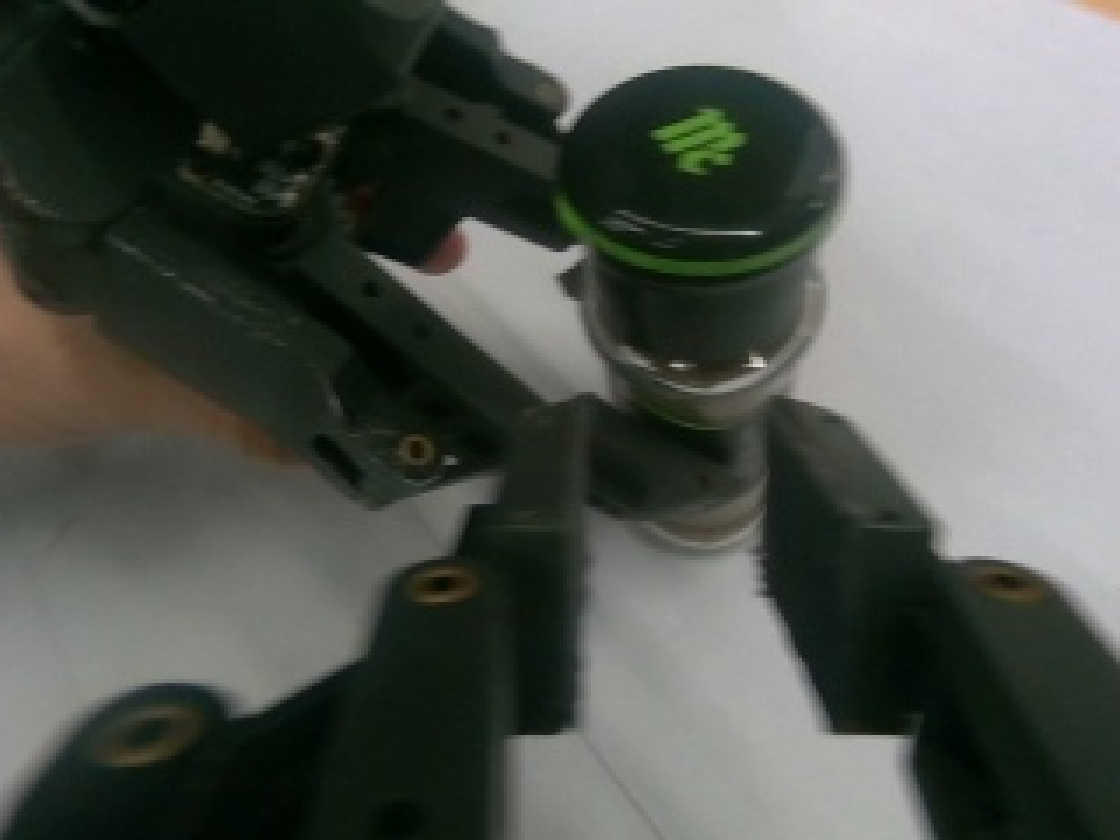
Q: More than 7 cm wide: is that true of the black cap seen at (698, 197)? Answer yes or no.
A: No.
